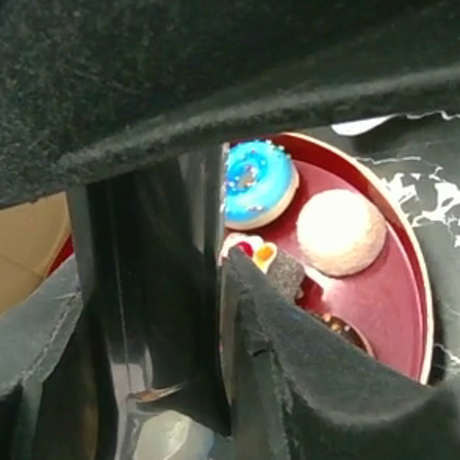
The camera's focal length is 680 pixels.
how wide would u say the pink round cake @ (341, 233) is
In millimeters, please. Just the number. 56
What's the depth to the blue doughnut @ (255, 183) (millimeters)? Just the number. 475
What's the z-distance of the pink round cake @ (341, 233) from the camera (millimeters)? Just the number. 428
